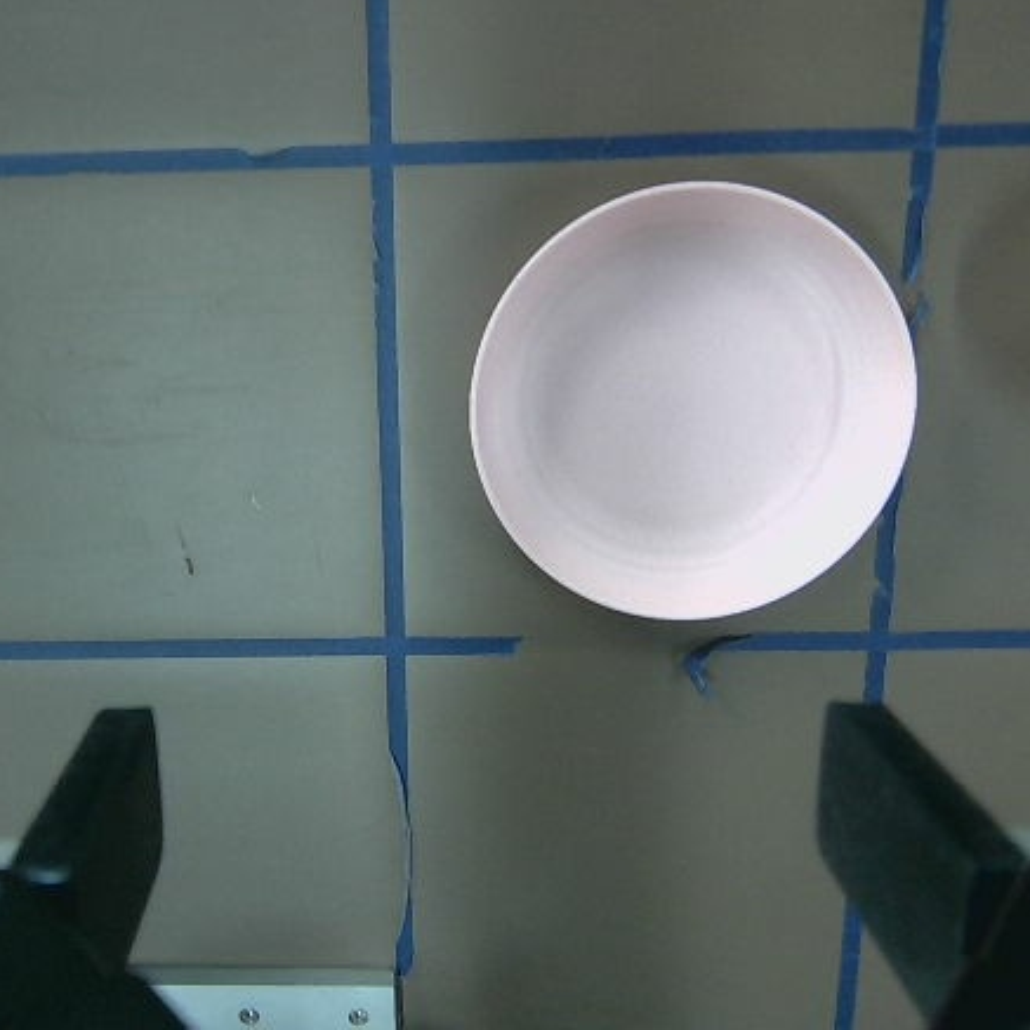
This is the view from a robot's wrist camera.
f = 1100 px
**Before I do anything, I need to know how wide the plate at column 689, row 411 is. Measure in cm. Round it.**
That'd be about 20 cm.

**please estimate depth for the plate at column 689, row 411
Measure in cm. Round it.**
51 cm from the camera.

